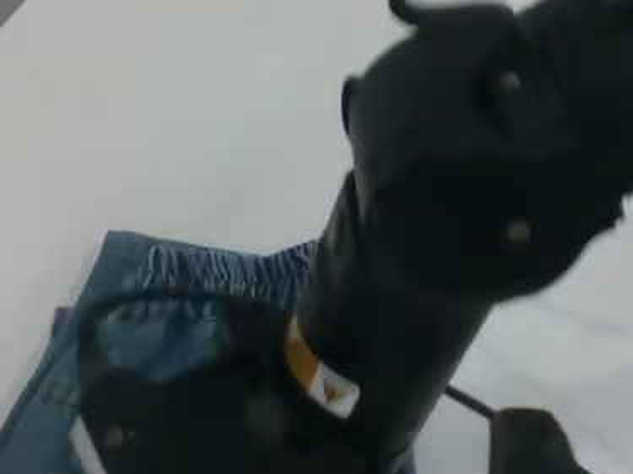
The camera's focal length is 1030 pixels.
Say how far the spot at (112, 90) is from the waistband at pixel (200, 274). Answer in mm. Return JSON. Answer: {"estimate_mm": 169}
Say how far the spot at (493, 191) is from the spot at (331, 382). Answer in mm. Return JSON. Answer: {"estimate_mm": 117}
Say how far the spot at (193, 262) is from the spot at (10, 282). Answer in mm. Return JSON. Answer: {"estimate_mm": 115}
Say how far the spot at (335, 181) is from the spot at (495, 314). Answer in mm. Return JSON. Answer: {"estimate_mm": 145}
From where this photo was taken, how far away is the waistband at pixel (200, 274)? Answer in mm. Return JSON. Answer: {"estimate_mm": 653}
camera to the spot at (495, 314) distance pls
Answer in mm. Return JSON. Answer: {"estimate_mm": 644}
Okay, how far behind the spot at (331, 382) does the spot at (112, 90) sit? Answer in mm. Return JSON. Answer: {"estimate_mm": 385}
